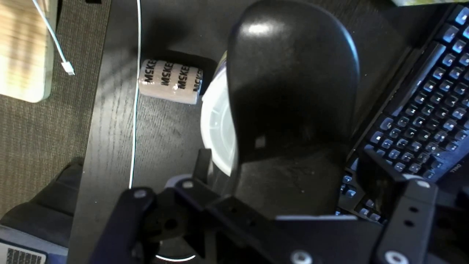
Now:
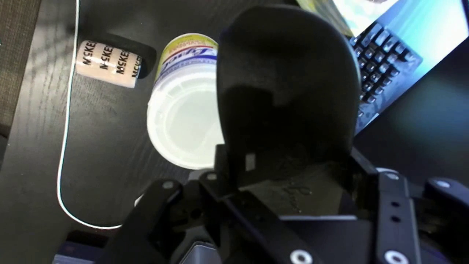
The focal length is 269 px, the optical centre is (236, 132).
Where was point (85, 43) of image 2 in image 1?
[147, 61]
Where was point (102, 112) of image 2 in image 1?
[166, 134]
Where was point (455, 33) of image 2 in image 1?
out of view
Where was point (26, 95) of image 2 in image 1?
[97, 121]
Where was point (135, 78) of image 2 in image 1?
[196, 93]
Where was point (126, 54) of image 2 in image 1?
[187, 68]
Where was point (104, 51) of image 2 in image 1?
[165, 67]
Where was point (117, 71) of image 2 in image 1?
[178, 86]
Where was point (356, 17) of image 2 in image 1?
out of view
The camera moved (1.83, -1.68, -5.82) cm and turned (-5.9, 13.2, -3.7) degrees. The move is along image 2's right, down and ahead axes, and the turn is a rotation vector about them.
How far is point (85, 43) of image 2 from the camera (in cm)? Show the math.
In image 1: (147, 61)
Lens distortion: small
Corrected for the turn = (147, 61) rotated by (5.9, -13.2, 3.7) degrees = (73, 11)
Parallax in y = 11 - 43 = -32 px
Pixels from centre = 11 - 132 = -121 px
Depth = (focal length × move down - pixels from centre × move ahead) / parallax = (269 × (-1.68) - (-121) × (-5.82)) / (-32) = (-451.92 - 704.22) / (-32) = -1156.14 / (-32) = 36.1 cm
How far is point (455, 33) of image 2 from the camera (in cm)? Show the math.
In image 1: out of view, so can't triangulate
Depth by eye ≈ 50.7 cm
